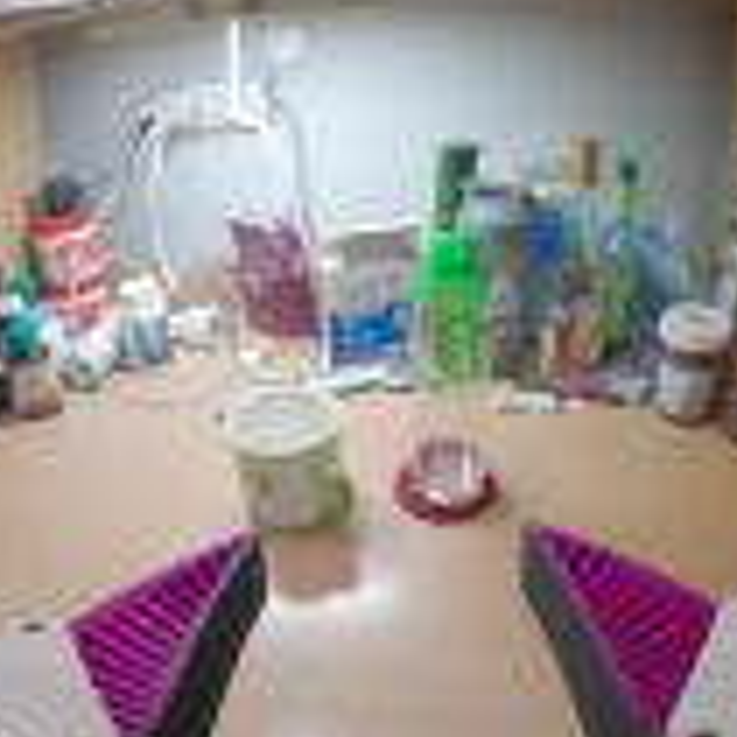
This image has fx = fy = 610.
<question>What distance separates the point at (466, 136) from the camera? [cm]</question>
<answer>around 83.0cm</answer>
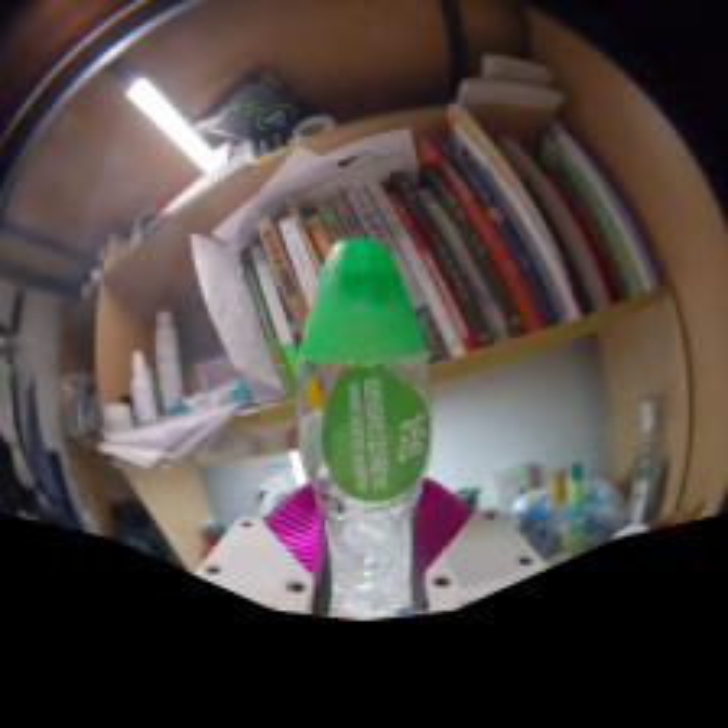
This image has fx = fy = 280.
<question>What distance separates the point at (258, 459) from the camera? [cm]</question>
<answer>around 68.7cm</answer>
